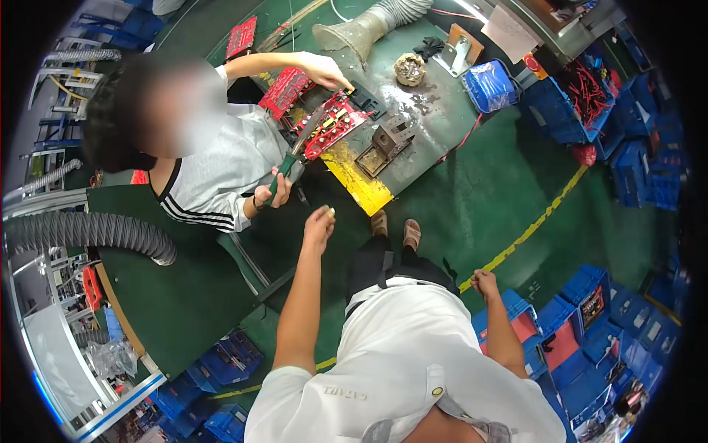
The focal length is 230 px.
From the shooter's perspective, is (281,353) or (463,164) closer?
(281,353)

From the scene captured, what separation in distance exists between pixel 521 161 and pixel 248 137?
1.54 metres

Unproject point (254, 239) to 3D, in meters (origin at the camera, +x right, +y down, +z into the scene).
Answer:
(-0.645, 0.094, 1.452)

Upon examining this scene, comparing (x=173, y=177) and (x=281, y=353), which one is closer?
(x=281, y=353)

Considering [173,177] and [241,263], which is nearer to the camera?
[173,177]

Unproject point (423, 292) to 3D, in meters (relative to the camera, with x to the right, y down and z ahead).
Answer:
(0.159, 0.143, 0.452)

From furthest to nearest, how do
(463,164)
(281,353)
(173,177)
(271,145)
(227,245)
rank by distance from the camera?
1. (227,245)
2. (463,164)
3. (271,145)
4. (173,177)
5. (281,353)

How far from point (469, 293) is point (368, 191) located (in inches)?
42.62

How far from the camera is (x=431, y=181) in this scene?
128.1cm

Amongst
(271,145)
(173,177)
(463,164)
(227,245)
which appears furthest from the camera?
(227,245)

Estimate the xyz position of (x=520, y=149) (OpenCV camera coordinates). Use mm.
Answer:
(1116, -497, 1099)

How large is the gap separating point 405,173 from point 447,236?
85.7 cm

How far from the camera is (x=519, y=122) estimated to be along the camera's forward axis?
3.542 feet

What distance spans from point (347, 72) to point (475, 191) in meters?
1.03

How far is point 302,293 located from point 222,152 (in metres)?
0.48

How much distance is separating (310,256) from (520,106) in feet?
5.44

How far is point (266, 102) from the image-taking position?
0.60m

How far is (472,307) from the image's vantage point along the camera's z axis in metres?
1.16

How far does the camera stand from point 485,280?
56.6 cm

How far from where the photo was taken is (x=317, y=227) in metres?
0.55

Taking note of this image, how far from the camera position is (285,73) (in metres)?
0.57

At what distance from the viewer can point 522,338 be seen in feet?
3.57

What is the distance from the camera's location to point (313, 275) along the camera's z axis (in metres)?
0.51
